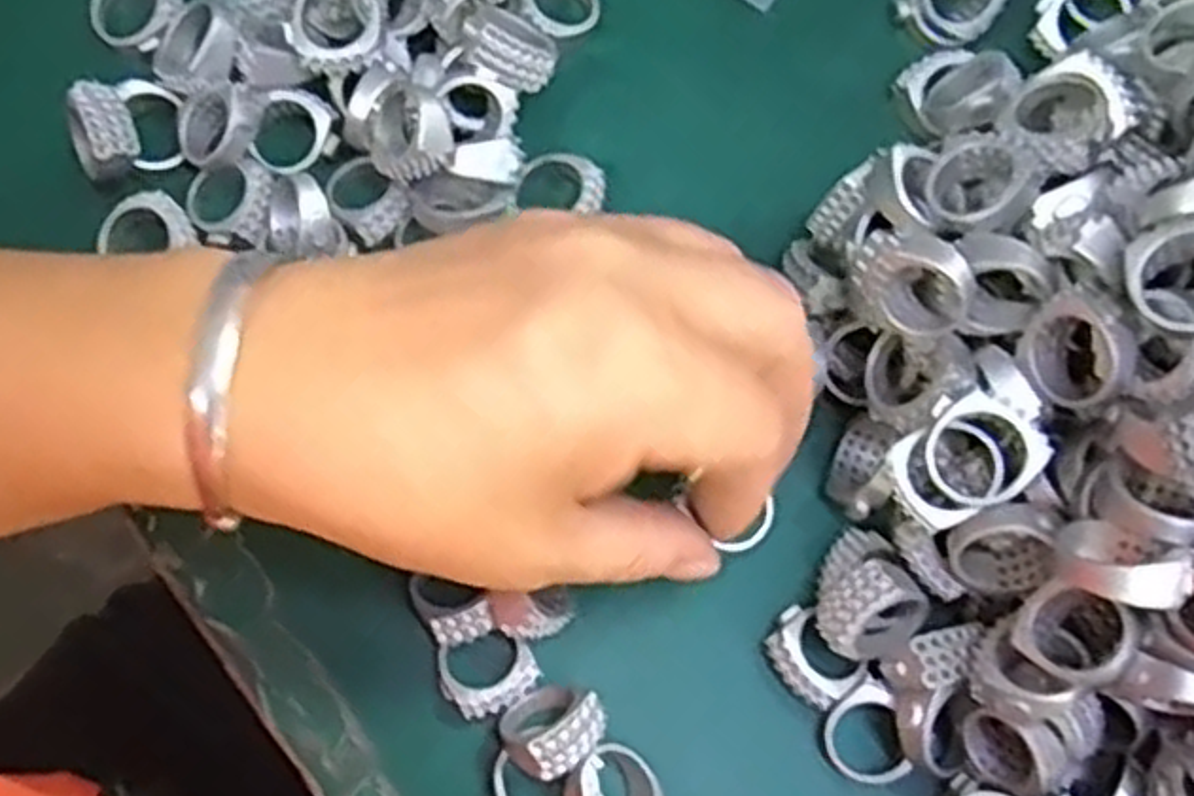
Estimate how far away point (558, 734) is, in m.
0.256
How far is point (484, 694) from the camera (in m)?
0.268
